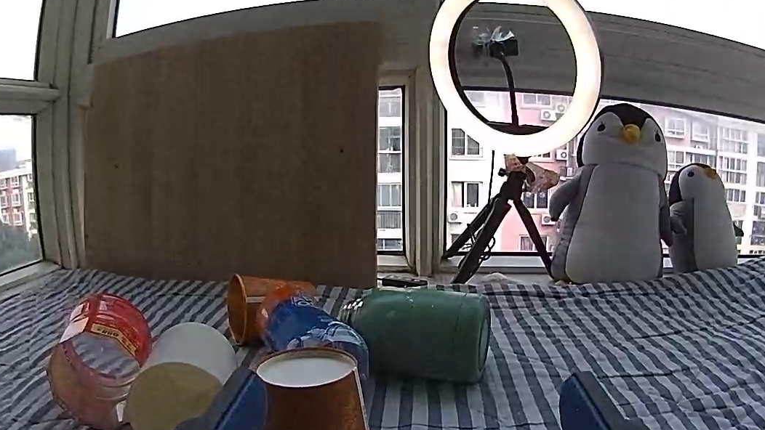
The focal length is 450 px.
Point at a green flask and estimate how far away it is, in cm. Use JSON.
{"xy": [425, 336], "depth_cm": 35.5}
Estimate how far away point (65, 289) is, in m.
0.575
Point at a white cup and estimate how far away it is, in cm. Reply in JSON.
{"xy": [182, 384], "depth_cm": 24.1}
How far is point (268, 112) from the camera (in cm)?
64.2
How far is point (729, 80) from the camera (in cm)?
64.1
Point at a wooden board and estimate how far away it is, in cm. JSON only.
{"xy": [233, 154], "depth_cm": 65.2}
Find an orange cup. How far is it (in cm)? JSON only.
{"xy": [254, 305], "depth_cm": 41.3}
